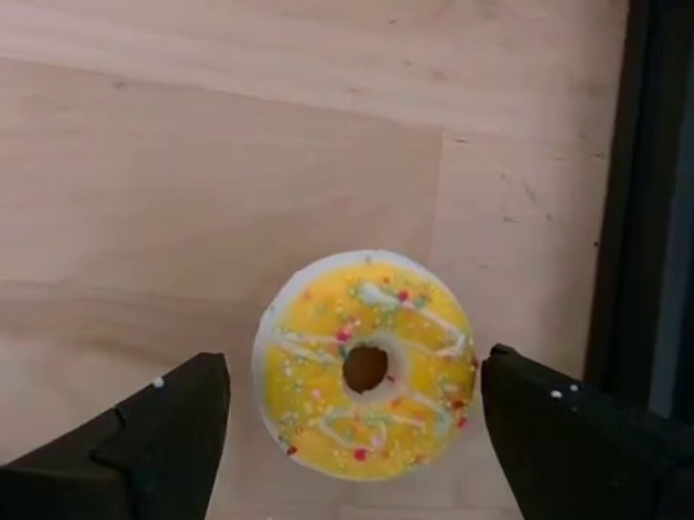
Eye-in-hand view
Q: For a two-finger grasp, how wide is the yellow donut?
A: 4.7 centimetres.
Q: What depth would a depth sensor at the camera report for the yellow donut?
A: 10.1 centimetres.
